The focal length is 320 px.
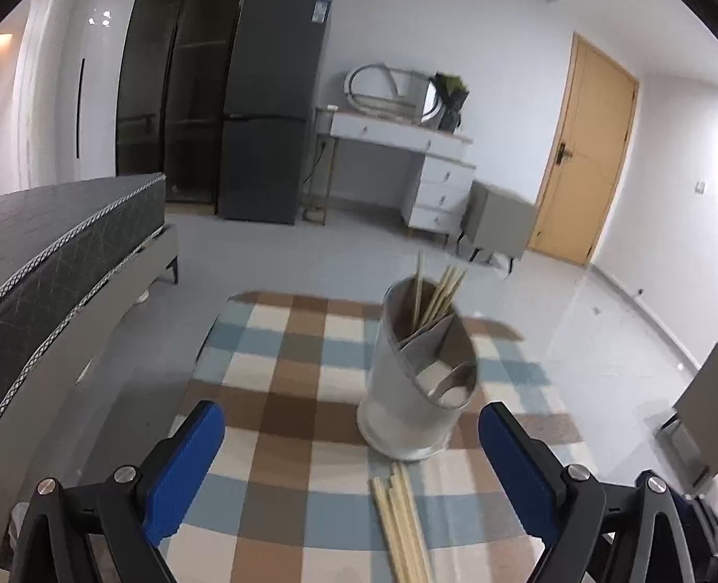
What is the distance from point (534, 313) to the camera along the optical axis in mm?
1539

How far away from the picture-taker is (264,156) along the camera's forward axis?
165.4cm

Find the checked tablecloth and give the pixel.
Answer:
[294,402]

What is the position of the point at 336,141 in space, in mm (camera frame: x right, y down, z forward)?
(-146, -1033, 2039)

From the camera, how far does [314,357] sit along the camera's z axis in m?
0.457

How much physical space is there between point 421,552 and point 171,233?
1.186m

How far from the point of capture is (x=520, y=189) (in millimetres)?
2348

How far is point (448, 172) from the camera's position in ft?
6.051

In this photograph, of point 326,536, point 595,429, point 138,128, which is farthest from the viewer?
point 138,128

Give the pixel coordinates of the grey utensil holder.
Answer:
(417,381)

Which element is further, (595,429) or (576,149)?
(576,149)

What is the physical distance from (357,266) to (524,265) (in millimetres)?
1384

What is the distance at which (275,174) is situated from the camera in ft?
5.647

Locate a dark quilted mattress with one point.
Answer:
[20, 254]

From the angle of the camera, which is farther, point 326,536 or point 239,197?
point 239,197

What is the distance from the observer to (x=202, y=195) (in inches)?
72.04

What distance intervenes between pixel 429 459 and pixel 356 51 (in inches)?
93.20

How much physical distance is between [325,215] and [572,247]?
2.369m

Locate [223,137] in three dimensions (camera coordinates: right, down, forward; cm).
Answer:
(-75.1, -88.5, 155.7)

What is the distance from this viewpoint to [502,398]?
1.467ft
